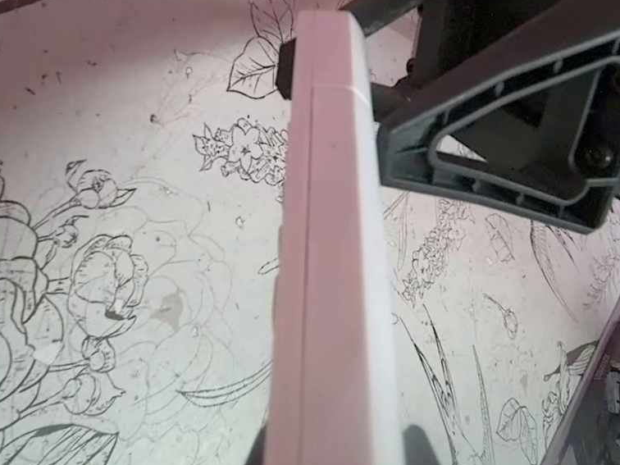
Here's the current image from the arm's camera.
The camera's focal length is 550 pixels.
Question: What is the distance between the camera and the spot at column 403, row 350, in mm? Just the number.
Answer: 319

Question: distance camera the spot at column 176, row 332
Answer in mm. Just the number.
Answer: 217

Question: Assess if the spot at column 254, row 354 is at a larger distance from the camera than the spot at column 114, row 15. True or false?
Answer: true

Question: Distance of the spot at column 216, row 442 from the lens, in mm? Just the number.
Answer: 227

Question: What's the z-distance of the spot at column 271, row 251 from the camera, in mm? Just the number.
Answer: 254

